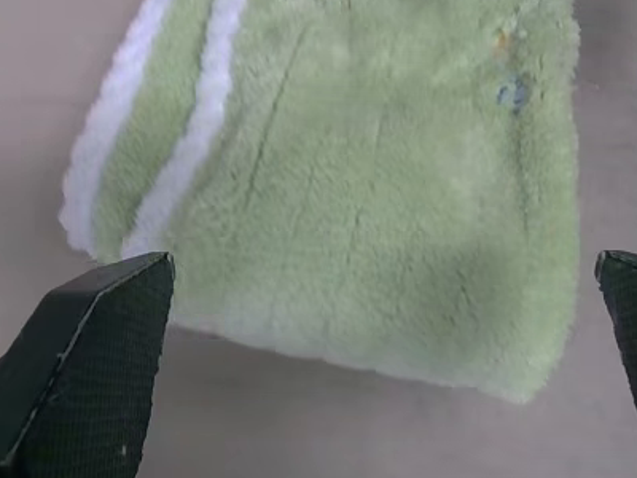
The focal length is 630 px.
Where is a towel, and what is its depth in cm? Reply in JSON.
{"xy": [373, 179], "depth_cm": 15.4}
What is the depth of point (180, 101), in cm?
17.0
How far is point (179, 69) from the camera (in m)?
0.173
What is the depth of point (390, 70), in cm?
16.9
